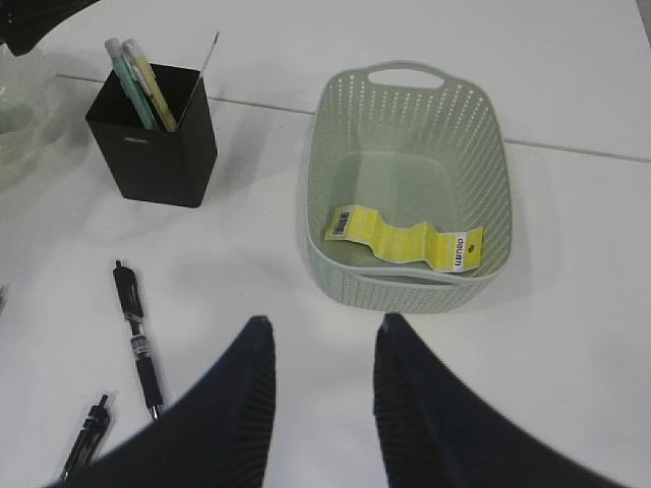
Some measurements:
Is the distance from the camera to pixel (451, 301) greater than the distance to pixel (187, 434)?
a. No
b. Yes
b

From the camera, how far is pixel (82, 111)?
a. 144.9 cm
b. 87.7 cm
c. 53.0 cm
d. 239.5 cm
c

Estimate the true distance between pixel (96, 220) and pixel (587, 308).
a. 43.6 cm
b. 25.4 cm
a

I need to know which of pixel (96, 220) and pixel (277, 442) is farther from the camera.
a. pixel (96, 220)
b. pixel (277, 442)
a

